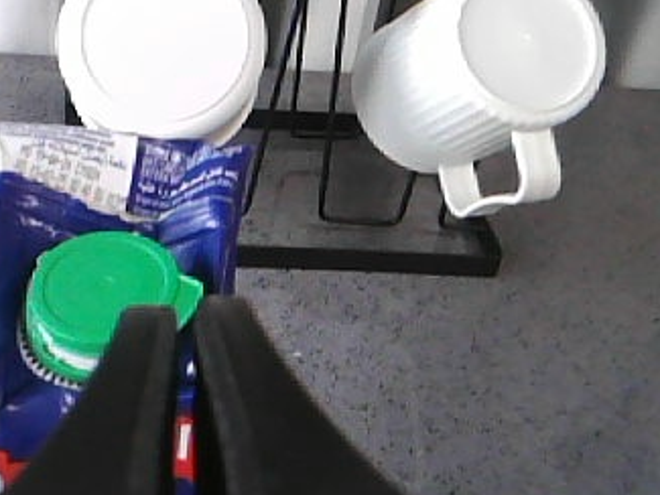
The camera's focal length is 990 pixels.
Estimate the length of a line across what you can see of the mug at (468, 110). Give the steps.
Physical span ≈ 11.2 cm
Edges: (395, 161), (597, 22)
Span in the image = √((597 − 395)² + (161 − 22)²) = 245 px
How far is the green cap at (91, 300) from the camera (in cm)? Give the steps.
Physical span ≈ 3.2 cm
Edges: (29, 335), (171, 257)
Span in the image = √((171 − 29)² + (335 − 257)²) = 162 px
Distance = focal length × physical span / span in the image = 990 × 3.2 / 162 = 19.6 cm
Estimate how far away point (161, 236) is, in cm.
22.3
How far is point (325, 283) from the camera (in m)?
0.489
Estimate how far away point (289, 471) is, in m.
0.076
